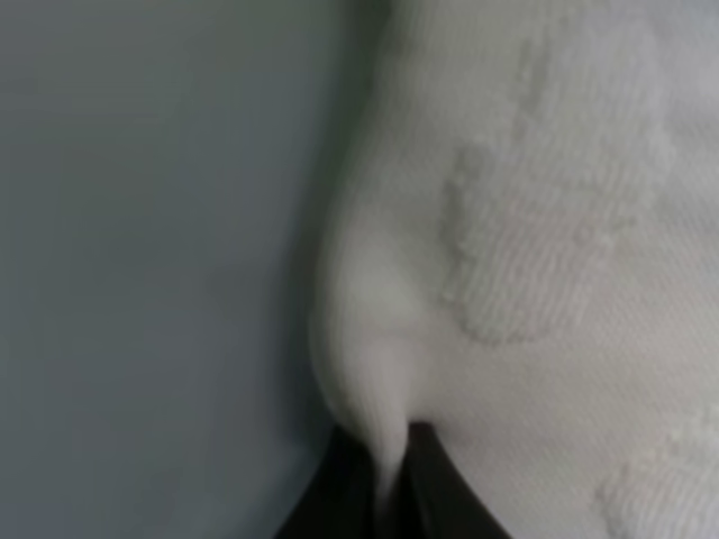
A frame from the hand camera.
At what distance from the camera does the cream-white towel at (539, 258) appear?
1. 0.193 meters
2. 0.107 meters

2.

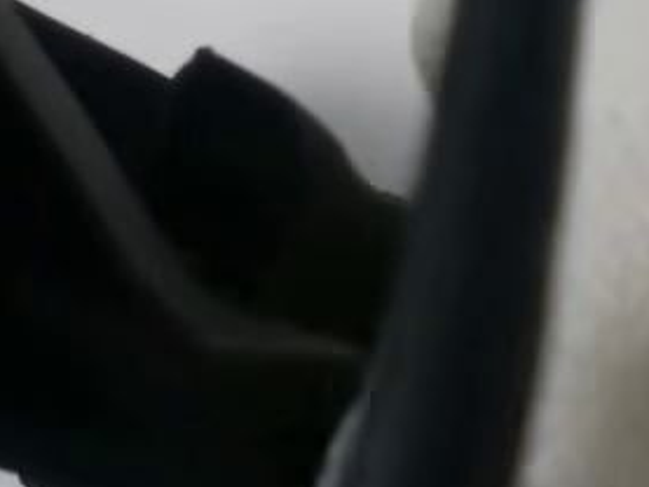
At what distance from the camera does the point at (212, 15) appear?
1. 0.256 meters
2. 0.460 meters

1.

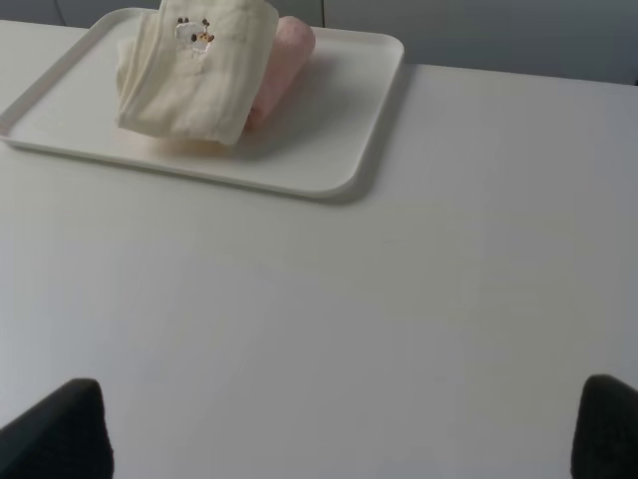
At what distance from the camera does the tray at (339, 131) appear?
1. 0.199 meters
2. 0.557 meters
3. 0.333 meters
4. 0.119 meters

2.

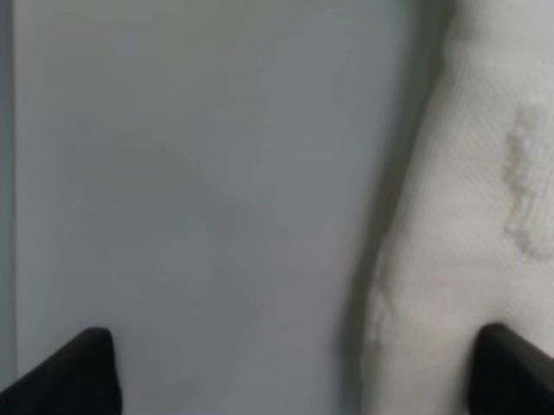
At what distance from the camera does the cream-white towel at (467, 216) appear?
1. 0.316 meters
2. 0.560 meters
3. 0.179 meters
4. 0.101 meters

4.

